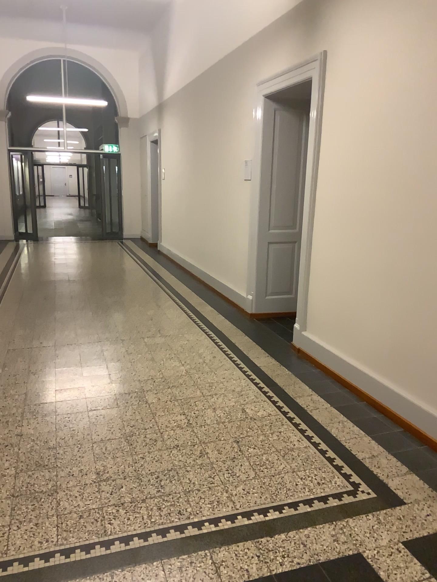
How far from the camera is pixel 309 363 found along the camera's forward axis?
4117 mm

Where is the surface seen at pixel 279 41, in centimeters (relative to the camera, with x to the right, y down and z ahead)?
(58, -228, 452)

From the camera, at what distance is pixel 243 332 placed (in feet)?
16.2

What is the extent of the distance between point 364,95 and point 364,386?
2053mm

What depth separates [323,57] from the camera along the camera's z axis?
3809 millimetres

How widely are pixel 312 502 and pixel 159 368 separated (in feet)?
6.18

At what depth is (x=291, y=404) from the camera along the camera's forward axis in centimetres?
334

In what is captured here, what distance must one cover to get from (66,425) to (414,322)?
225 centimetres

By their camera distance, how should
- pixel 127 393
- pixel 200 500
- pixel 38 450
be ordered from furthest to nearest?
pixel 127 393
pixel 38 450
pixel 200 500

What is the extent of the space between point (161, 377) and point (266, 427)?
1041mm

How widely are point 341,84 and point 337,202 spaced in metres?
0.87

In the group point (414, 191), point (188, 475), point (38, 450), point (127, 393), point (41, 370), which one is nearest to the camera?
point (188, 475)

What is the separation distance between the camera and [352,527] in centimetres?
216

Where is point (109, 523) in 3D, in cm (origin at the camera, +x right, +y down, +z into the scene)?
(-48, 107, 216)

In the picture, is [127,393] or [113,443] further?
[127,393]

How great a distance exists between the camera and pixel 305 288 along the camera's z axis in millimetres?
4250

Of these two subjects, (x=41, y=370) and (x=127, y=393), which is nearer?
(x=127, y=393)

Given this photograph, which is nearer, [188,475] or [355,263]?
[188,475]

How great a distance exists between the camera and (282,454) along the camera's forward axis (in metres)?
2.73

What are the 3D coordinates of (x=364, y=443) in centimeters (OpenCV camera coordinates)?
(86, 94, 285)

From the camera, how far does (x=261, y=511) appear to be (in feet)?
7.38

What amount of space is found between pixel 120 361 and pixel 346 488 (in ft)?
7.23

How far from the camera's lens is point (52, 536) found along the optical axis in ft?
6.83
